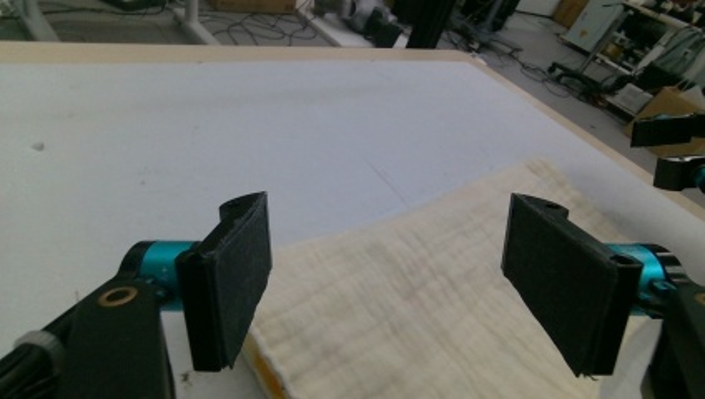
[request] What's the camera's distance to the spot at pixel column 406, row 152?
[reply] Around 30.4 cm.
[request] Report the point-to-point distance between the spot at pixel column 509, row 177 and the spot at pixel column 576, row 270.
[reply] Approximately 26.5 cm.
[request] Do you think the spot at pixel column 436, row 17 or the spot at pixel column 614, row 77 is closer to the camera?
[reply] The spot at pixel column 436, row 17, by the look of it.
[request] What's the camera's distance to the spot at pixel column 231, row 37?
[reply] About 183.7 cm from the camera.
[request] Please tell me the depth of the spot at pixel column 202, row 203 as seen from the camera.
[reply] I'd say 19.9 cm.
[request] The spot at pixel column 202, row 203 to the spot at pixel column 614, row 77, how far?
[reply] I'd say 393.8 cm.
[request] I'd like the distance from the camera to the spot at pixel column 576, row 270.
[reply] About 7.3 cm from the camera.
[request] Can you estimate how far the spot at pixel column 436, row 17 is from the spot at pixel column 231, row 37?
[reply] Approximately 109.8 cm.
